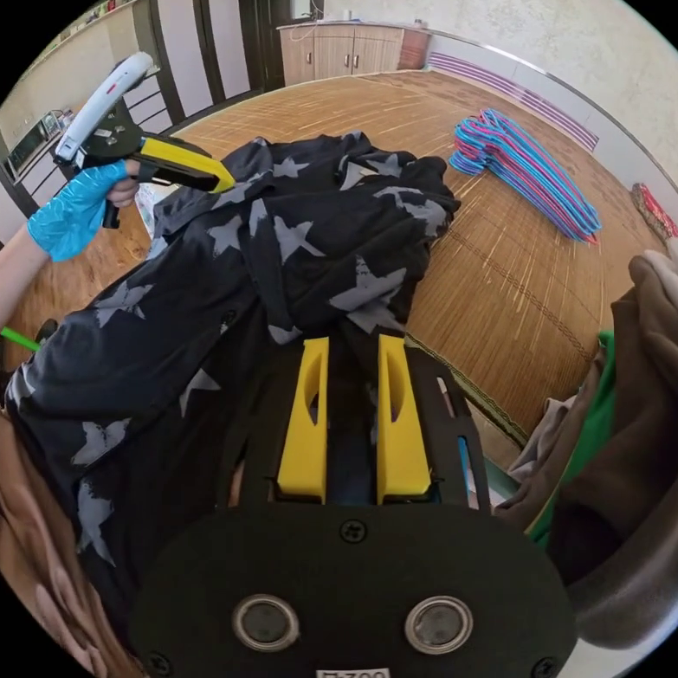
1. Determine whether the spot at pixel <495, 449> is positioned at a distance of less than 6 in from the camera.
No.
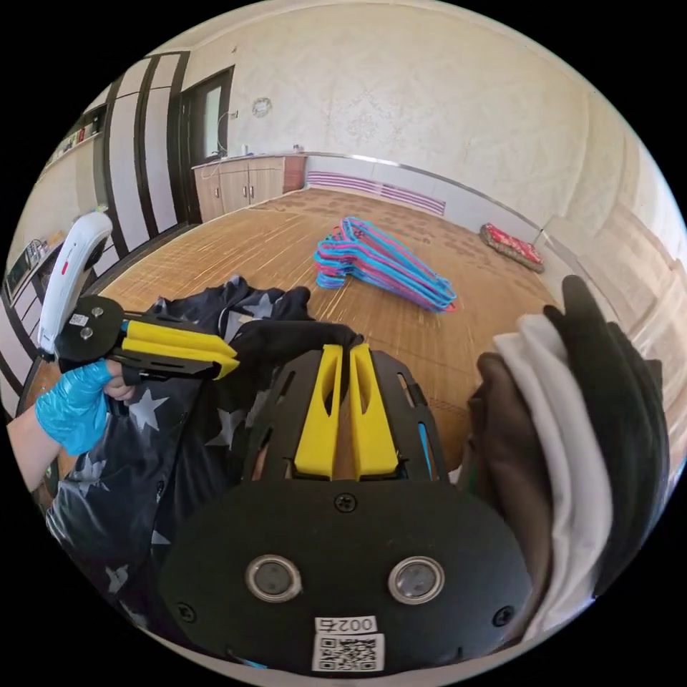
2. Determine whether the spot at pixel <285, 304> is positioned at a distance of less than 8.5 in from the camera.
No.
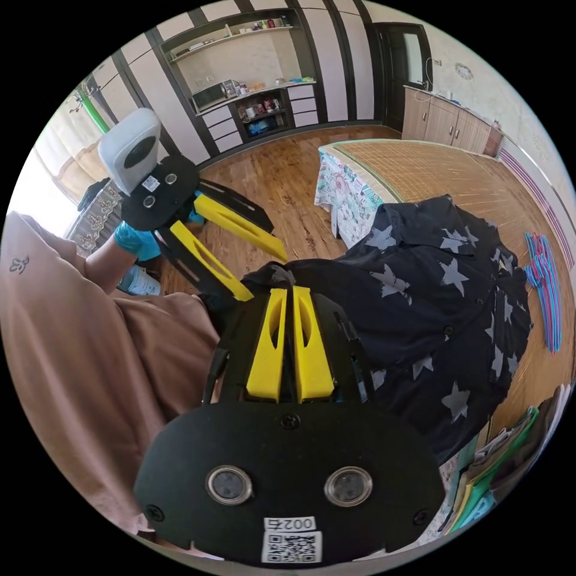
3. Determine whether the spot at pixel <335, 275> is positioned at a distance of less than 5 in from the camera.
No.
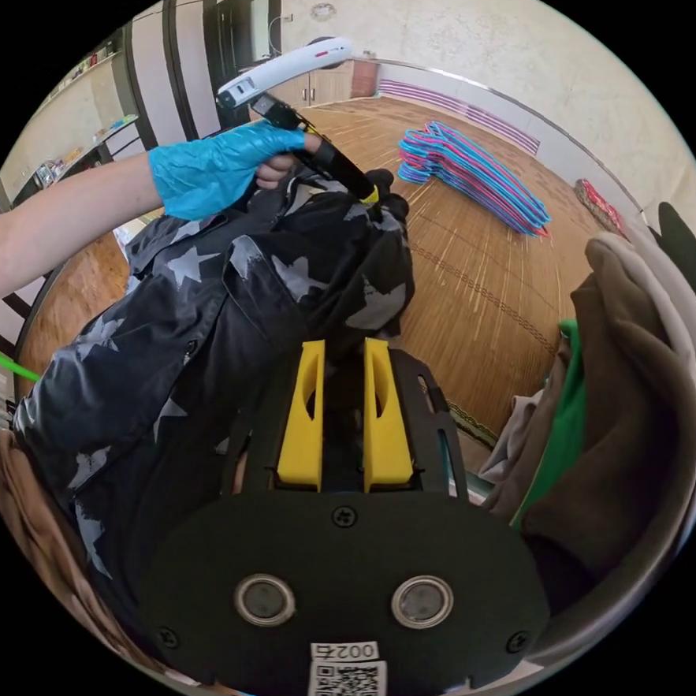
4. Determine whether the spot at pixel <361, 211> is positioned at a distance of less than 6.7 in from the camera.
No.
